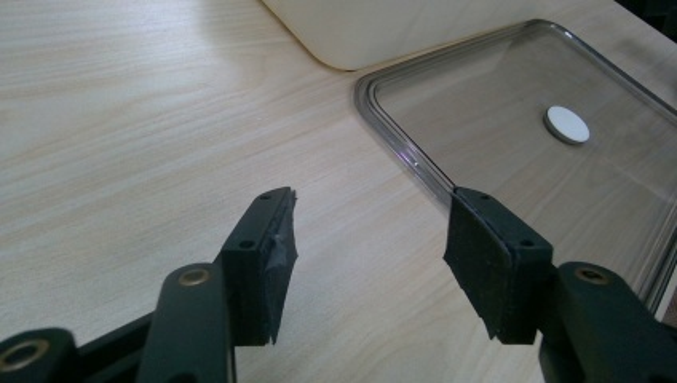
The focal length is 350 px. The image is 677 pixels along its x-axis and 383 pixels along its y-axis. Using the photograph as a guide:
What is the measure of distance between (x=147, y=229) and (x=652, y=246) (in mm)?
294

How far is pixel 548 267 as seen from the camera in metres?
0.07

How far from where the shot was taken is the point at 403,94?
23.2 centimetres

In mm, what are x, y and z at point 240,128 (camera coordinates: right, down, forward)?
(-51, -33, 180)

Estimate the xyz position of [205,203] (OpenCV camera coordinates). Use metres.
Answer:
(-0.059, 0.005, 0.154)

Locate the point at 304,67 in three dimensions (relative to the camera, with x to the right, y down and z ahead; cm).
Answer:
(-2.2, -7.8, 21.9)

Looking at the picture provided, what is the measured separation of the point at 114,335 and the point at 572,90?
36.9cm

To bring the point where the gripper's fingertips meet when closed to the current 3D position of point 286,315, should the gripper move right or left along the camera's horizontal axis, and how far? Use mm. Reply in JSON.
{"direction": "left", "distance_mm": 30}

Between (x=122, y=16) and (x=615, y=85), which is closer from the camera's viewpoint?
(x=122, y=16)

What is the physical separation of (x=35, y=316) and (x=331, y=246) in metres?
0.11

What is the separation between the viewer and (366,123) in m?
0.21

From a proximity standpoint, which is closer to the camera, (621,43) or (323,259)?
(323,259)

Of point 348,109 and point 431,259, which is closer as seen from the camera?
point 431,259

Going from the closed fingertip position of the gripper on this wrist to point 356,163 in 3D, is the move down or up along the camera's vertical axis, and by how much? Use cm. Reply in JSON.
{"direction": "up", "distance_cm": 2.3}

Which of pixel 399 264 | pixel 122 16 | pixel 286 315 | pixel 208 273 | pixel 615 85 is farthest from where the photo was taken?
pixel 615 85

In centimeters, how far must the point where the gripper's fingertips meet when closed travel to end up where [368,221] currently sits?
6.0

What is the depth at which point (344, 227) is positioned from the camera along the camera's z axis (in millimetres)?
167

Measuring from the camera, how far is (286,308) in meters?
0.14

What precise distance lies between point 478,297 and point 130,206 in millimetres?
136

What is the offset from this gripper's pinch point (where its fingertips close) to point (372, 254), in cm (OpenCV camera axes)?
(0.6, 2.2, 5.0)

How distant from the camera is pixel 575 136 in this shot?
0.838 ft

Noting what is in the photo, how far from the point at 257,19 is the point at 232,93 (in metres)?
0.07

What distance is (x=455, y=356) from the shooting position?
14.8cm

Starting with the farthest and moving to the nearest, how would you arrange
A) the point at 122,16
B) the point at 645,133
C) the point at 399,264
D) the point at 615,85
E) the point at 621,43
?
the point at 621,43
the point at 615,85
the point at 645,133
the point at 122,16
the point at 399,264

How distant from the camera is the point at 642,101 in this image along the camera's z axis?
13.21 inches

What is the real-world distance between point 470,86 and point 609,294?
0.23 metres

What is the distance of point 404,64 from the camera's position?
25.1 centimetres
